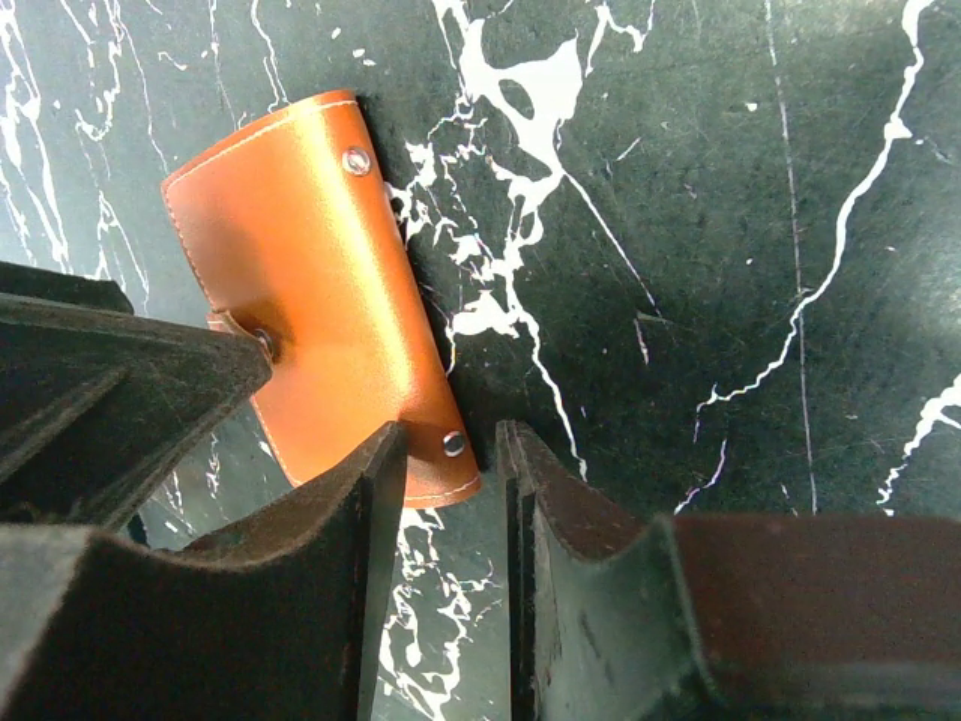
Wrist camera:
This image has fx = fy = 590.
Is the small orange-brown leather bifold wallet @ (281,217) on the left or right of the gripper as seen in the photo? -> left
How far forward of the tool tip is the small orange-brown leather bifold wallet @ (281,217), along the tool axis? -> 37 millimeters
